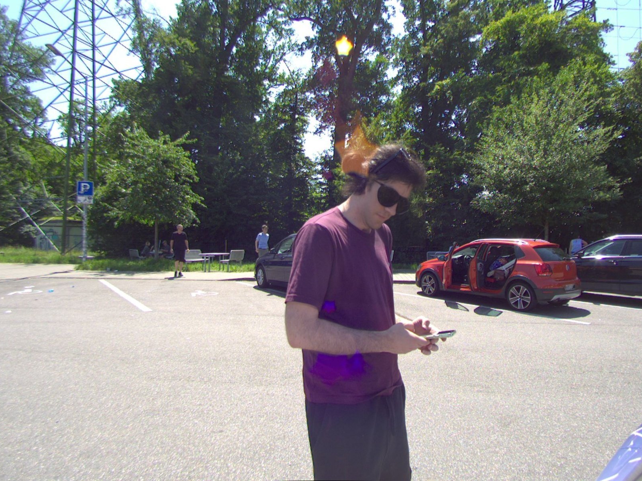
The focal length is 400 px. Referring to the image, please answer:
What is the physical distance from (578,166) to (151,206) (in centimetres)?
1897

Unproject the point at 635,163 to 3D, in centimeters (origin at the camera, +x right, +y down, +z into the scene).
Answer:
(1564, -371, 1954)

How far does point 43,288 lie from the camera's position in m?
11.1

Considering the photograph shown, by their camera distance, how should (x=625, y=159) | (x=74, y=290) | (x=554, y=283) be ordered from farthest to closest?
(x=625, y=159)
(x=74, y=290)
(x=554, y=283)

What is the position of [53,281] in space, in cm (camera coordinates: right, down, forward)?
(-853, 126, 1282)

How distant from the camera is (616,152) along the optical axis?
69.2 feet

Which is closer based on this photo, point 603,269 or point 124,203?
point 603,269

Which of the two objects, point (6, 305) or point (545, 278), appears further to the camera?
point (6, 305)

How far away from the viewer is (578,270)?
27.2 feet

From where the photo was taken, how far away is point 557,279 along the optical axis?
7.91 m

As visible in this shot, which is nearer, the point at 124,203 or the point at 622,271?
the point at 622,271

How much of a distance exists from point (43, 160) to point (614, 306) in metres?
70.1

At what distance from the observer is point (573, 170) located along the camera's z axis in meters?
16.0

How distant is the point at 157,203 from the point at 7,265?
737 cm

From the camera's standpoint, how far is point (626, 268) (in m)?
9.05

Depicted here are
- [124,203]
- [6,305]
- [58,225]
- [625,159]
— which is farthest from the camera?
[58,225]

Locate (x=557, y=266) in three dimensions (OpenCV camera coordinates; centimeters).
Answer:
(479, 51, 801)

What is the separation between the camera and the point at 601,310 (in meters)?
8.18

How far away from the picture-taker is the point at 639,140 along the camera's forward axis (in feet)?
72.4

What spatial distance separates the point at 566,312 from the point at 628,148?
2006 cm

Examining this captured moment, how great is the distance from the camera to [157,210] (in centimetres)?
1774

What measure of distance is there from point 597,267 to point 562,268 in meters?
2.31

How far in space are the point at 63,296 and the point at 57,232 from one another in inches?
1319
